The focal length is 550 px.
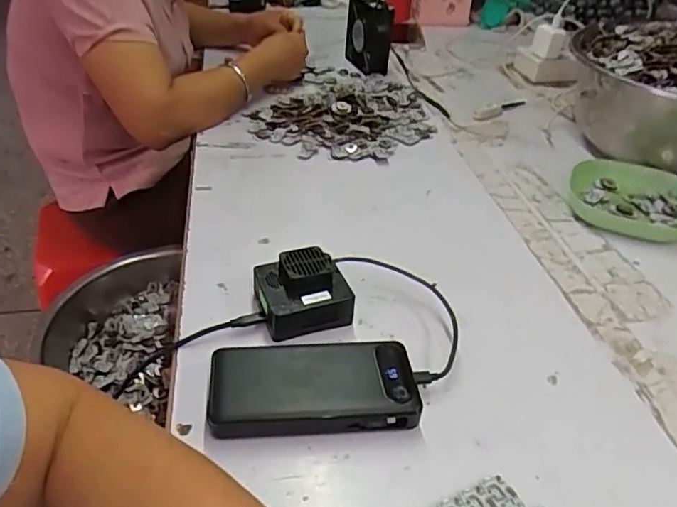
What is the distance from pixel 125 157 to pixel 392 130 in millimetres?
456

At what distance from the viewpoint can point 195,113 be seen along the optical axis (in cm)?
84.4

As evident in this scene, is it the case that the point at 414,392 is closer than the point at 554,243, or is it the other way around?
the point at 414,392

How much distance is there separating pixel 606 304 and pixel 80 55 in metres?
0.72

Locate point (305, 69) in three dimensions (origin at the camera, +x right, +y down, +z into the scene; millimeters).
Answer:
(-61, -337, 1014)

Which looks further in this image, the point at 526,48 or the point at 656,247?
the point at 526,48

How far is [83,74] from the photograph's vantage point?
76.9 centimetres

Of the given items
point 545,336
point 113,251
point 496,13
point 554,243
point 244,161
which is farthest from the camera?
point 496,13

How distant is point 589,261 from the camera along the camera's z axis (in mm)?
617

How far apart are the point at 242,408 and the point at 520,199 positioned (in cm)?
47.5

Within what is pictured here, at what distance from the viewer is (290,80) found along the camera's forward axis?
3.248ft

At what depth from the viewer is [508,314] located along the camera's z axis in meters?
0.54

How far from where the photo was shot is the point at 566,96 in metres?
0.95

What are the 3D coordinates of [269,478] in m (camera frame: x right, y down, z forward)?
(-0.048, 0.156, 0.382)

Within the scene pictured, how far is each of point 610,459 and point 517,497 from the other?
85 millimetres

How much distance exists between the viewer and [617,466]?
1.346 feet

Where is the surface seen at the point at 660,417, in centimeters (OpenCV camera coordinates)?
(25.0, 12.8, 45.3)

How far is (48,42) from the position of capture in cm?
74.2

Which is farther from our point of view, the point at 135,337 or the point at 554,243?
the point at 135,337

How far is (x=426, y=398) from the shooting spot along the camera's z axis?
1.464 ft

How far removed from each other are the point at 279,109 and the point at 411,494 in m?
0.64

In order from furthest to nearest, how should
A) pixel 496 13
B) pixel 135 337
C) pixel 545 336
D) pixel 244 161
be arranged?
pixel 496 13, pixel 135 337, pixel 244 161, pixel 545 336

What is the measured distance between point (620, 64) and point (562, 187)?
20.4cm
